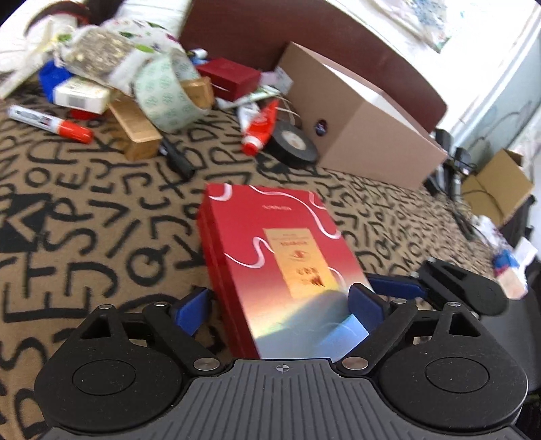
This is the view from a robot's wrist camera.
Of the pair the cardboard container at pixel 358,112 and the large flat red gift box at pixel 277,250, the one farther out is the cardboard container.
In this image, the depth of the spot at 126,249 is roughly 151 mm.
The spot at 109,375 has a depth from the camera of 47 mm.
